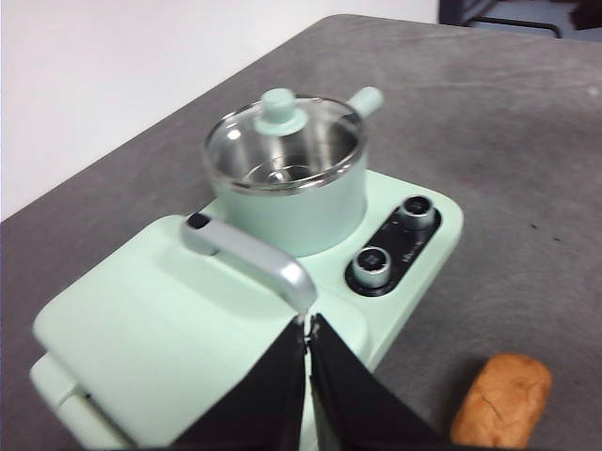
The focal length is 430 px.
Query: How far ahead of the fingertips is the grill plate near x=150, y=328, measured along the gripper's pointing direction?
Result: 7.3 inches
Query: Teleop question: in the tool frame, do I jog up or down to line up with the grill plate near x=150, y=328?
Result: down
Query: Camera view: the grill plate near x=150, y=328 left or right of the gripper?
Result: left
